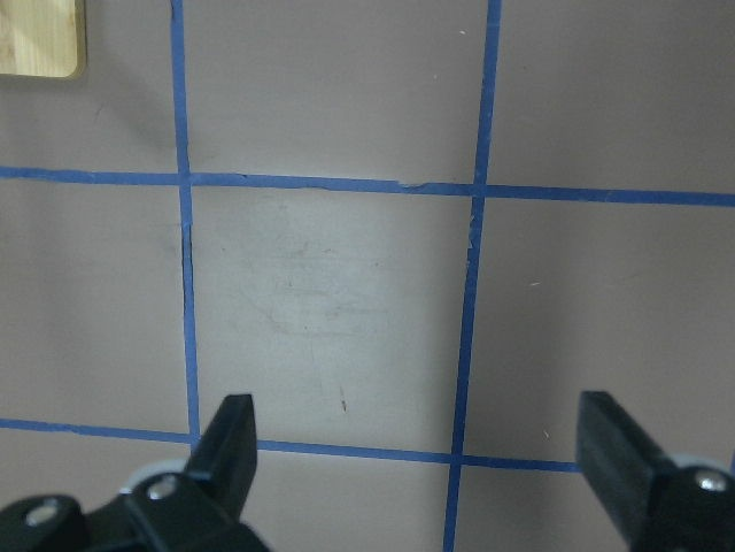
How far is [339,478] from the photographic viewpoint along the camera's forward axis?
0.491 m

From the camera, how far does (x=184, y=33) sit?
0.413m

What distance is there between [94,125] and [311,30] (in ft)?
0.632

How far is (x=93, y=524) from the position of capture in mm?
97

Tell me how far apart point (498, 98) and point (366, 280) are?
0.576 feet

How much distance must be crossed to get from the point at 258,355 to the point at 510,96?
29.7 cm

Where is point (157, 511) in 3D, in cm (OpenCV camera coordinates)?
(-3.8, 4.1, 9.2)

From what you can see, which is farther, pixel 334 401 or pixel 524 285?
pixel 334 401

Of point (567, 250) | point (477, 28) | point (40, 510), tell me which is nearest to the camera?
point (40, 510)

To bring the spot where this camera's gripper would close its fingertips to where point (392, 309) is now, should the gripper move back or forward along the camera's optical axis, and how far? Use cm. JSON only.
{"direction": "forward", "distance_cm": 29.2}

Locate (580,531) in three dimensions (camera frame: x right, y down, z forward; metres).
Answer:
(0.184, 0.233, 0.485)

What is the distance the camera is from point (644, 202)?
0.416 meters

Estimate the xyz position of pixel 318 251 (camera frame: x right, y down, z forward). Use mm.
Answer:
(-48, -19, 445)

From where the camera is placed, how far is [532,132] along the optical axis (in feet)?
1.347

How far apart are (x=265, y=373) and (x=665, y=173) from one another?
0.364 m

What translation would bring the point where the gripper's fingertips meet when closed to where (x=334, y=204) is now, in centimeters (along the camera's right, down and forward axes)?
(-4.5, -9.5, 27.5)

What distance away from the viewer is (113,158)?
1.441 ft

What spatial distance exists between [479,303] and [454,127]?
5.61 inches

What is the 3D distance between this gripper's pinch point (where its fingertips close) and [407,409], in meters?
0.322

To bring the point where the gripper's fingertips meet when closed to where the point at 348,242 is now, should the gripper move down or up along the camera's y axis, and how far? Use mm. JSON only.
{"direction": "up", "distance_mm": 65}

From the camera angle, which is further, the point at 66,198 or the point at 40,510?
the point at 66,198

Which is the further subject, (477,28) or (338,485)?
(338,485)

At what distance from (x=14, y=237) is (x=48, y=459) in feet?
0.701

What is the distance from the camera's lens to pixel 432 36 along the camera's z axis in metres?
0.400

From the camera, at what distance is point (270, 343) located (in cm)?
46.6

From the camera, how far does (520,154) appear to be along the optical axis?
0.415 meters

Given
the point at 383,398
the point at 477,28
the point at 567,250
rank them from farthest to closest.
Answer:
1. the point at 383,398
2. the point at 567,250
3. the point at 477,28
